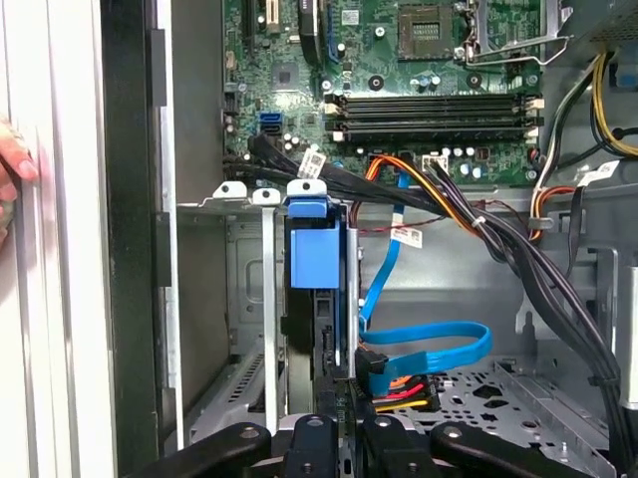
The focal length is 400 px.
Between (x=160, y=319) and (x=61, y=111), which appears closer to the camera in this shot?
(x=160, y=319)

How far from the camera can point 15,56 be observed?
1.131 ft

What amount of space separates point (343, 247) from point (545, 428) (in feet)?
0.546

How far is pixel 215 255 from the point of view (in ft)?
0.985

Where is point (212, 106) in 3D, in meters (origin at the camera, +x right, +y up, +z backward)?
(-0.075, 0.099, -0.285)

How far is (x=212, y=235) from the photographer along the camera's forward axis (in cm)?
29.2

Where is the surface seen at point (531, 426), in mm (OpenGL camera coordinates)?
(127, -108, -231)

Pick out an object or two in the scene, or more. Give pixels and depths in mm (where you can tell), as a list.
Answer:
- motherboard (399, 60): 305 mm
- drive cage (250, 300): 335 mm
- disk (314, 254): 175 mm
- flat blue data cable (439, 358)

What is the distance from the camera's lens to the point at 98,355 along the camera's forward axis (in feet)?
1.156

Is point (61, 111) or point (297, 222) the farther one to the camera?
point (61, 111)

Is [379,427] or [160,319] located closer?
[379,427]

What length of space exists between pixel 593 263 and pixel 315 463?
12.10 inches

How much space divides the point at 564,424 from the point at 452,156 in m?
0.192

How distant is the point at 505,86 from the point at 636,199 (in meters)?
0.141

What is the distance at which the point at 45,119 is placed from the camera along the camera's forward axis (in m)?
0.346

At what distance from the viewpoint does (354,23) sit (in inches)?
12.11

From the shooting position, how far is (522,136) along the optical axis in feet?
0.969

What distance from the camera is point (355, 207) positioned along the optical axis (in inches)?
10.32
